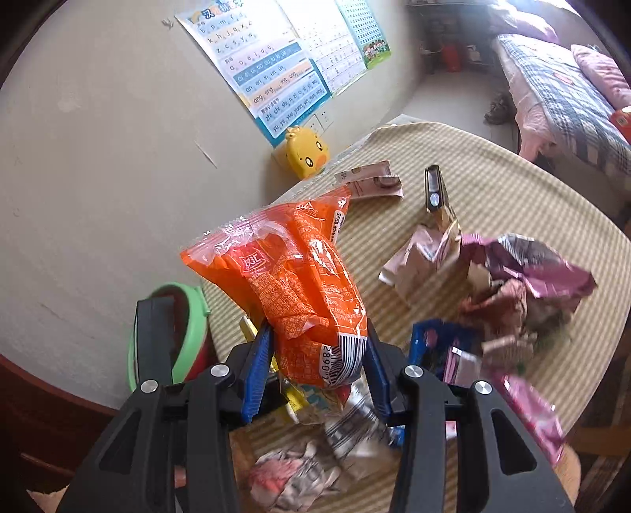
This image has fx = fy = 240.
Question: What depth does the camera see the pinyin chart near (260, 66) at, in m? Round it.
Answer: 0.56 m.

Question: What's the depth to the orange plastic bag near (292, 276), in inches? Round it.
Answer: I'd estimate 4 in.

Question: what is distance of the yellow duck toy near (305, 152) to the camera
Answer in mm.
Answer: 722 mm.

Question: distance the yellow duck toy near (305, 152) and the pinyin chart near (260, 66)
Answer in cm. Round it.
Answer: Estimated: 34 cm.

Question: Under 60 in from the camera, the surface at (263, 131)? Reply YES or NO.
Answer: YES

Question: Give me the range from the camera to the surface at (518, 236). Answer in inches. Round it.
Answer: Its depth is about 7 in.

